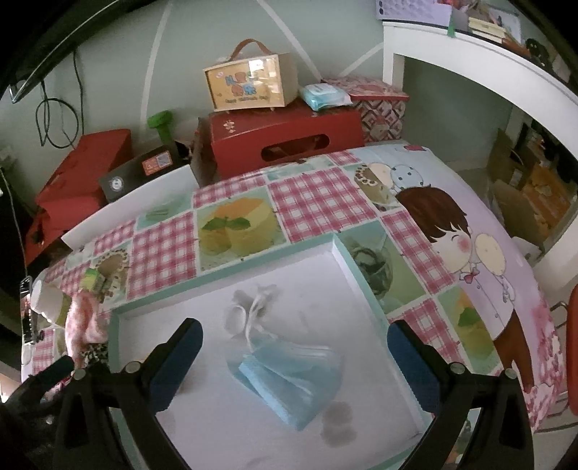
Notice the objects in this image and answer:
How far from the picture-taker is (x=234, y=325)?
213 millimetres

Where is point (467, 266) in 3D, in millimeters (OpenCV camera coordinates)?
(218, 14, 213)

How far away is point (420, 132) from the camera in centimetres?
73.5

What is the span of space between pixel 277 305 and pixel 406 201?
9.09 inches

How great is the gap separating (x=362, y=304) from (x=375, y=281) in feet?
0.12

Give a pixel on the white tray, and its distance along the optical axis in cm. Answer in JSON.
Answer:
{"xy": [202, 434], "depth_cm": 14.9}

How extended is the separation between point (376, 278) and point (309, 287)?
7.6cm

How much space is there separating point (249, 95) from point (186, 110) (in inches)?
8.78

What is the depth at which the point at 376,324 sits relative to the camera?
19.2 centimetres

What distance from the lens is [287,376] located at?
0.523 feet

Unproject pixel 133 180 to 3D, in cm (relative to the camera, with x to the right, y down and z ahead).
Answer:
(-30.3, -14.2, 32.5)

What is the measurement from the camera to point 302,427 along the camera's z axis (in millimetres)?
138

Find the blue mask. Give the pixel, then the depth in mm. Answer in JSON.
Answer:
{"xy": [289, 376], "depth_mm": 159}

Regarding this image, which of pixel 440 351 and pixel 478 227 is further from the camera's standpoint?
pixel 478 227

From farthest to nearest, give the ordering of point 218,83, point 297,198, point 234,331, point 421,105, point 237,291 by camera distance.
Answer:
point 421,105, point 218,83, point 297,198, point 237,291, point 234,331

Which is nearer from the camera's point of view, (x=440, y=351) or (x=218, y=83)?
(x=440, y=351)

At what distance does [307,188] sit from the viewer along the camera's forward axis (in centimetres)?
31.8

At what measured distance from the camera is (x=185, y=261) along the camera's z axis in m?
0.27

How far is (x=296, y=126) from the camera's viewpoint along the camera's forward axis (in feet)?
1.30
